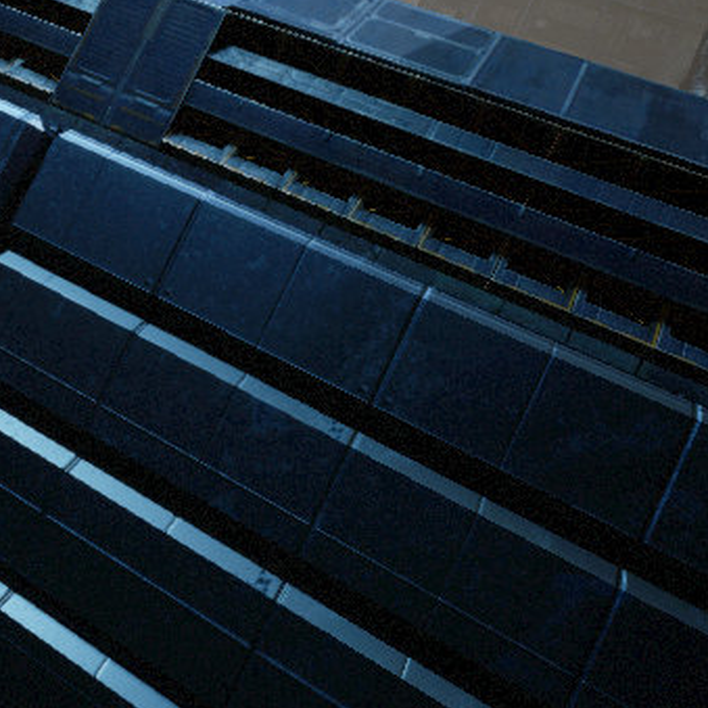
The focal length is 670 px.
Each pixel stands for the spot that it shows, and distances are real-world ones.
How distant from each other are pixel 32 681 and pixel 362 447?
2420 millimetres

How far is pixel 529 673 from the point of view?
3739 millimetres

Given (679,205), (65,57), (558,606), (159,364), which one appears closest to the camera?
(558,606)

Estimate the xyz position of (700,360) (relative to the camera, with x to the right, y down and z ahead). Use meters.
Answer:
(1.96, 0.01, 4.21)

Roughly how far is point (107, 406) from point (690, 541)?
3253 millimetres

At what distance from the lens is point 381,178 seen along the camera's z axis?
444 cm

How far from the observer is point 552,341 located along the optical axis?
3.92 meters

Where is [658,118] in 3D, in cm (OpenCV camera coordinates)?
(199, -159, 464)

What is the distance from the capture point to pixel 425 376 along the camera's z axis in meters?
3.89

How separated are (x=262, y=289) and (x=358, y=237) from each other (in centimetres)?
112

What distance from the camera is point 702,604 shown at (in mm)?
3900

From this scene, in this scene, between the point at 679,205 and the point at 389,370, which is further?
the point at 679,205

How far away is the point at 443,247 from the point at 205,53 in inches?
88.3

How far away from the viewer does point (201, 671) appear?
153 inches

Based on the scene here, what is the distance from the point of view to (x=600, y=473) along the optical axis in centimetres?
378

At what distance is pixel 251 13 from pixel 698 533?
14.1 ft

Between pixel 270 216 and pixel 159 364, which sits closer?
pixel 159 364

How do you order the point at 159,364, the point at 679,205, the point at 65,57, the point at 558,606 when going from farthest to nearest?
the point at 65,57
the point at 679,205
the point at 159,364
the point at 558,606

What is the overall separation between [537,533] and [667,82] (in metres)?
44.8

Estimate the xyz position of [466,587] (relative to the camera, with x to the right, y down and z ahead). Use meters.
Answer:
(0.56, 1.21, 3.79)

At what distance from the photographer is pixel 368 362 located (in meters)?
3.92

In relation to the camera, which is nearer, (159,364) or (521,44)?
(159,364)

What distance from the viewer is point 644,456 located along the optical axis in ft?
12.3
